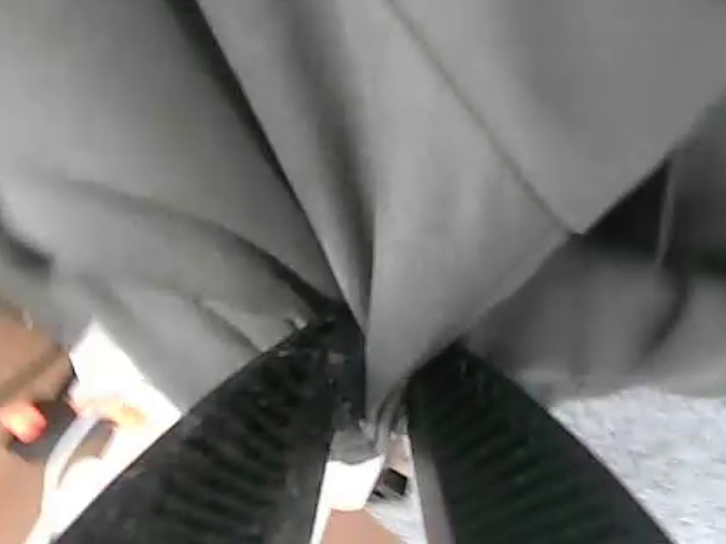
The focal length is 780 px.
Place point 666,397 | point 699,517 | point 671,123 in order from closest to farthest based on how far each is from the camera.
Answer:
point 671,123 < point 666,397 < point 699,517

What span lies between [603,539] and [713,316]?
66 mm

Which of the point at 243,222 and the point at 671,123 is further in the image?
the point at 243,222

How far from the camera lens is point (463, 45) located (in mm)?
107

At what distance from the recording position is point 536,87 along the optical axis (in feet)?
0.356

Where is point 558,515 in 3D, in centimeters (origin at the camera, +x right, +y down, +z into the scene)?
(2.3, 2.8, 9.1)

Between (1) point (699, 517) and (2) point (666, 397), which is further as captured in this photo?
(1) point (699, 517)

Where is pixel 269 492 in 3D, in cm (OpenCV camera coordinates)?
(-1.1, 2.6, 9.6)

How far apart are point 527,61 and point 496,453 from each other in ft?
0.173

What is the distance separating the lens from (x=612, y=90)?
0.354 feet

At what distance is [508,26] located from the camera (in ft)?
0.340

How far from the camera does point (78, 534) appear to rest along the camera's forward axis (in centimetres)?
8.9

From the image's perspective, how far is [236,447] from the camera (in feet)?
0.336

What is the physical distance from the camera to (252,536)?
0.090 metres

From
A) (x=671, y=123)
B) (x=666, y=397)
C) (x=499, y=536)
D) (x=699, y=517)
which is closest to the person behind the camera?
(x=499, y=536)

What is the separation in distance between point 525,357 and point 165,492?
0.077 m

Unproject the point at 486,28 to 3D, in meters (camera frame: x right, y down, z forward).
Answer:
(0.017, -0.033, 0.104)

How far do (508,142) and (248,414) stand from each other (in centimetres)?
5.3

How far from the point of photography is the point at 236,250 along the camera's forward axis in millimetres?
145

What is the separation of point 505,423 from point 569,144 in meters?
0.041

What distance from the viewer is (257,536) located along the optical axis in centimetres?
9.0

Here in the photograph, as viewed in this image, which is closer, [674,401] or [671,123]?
[671,123]
